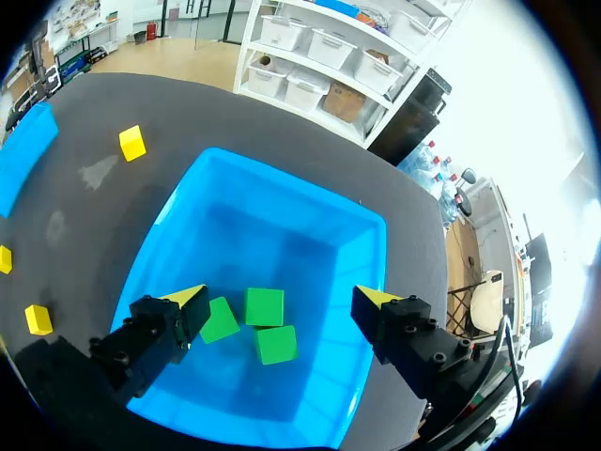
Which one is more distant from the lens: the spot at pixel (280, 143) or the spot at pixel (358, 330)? spot at pixel (280, 143)
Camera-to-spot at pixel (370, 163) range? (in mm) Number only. 320
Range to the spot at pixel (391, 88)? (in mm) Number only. 1053
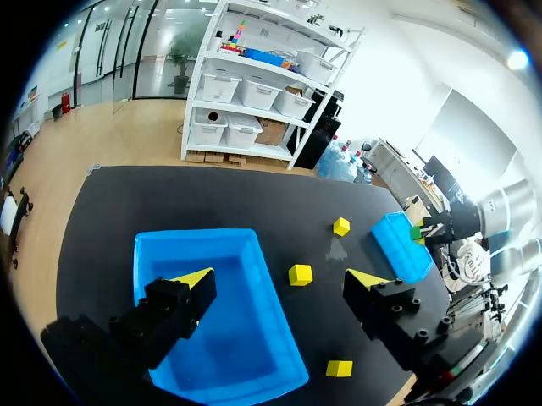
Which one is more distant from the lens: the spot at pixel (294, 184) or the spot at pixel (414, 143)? spot at pixel (414, 143)
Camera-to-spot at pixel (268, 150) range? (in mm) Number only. 1704
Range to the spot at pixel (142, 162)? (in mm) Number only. 1207
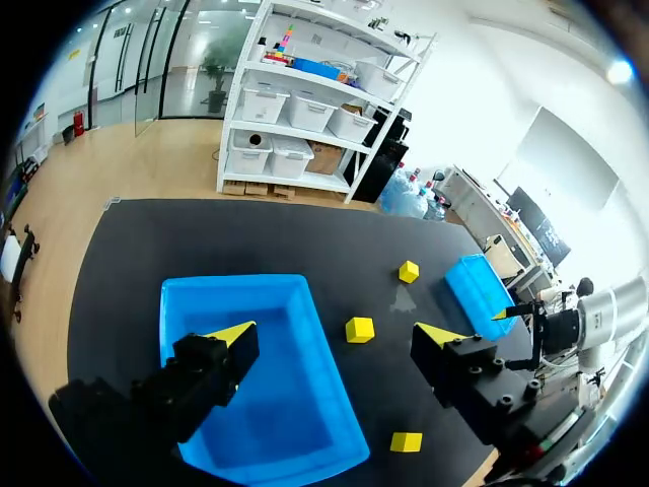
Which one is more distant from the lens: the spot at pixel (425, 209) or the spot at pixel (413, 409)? spot at pixel (425, 209)
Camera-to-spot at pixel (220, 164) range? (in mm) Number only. 1252
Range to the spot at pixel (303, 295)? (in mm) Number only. 242
